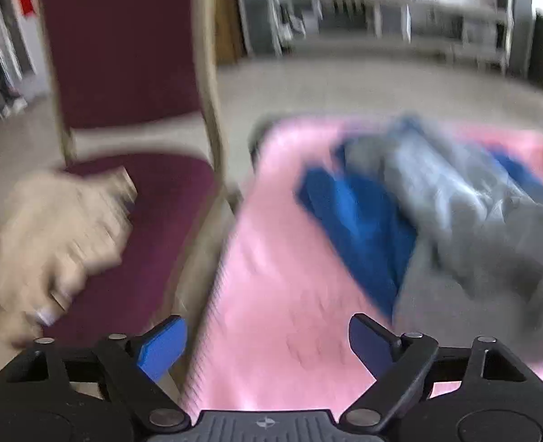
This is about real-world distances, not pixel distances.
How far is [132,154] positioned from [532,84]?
2.568m

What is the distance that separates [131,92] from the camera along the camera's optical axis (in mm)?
523

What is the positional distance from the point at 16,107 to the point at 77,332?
3.771 meters

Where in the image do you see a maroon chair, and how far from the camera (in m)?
[119,56], 0.493 m

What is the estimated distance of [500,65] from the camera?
1.798 metres

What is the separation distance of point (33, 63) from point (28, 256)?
353.5 centimetres

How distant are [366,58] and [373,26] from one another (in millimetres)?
267

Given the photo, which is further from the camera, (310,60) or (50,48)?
(310,60)

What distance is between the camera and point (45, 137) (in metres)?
1.856

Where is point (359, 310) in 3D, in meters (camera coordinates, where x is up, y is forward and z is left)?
(-0.095, 0.346, -0.094)

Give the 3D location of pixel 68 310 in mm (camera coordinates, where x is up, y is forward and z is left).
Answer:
(-90, 300, 212)

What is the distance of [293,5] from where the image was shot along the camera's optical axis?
197.3 cm

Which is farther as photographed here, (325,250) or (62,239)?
(325,250)

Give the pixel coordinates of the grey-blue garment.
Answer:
(490,228)

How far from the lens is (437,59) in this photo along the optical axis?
204.0cm

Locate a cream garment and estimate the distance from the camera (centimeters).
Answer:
(56, 237), 30.5 centimeters

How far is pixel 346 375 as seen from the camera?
29.8cm

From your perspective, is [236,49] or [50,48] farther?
[236,49]

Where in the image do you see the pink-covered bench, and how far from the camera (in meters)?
(287, 282), 0.385 meters

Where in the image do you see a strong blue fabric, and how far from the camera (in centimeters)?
[354, 219], 41.8 centimeters

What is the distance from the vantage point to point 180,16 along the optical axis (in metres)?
0.448

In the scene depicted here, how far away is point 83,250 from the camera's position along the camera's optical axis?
1.063 ft
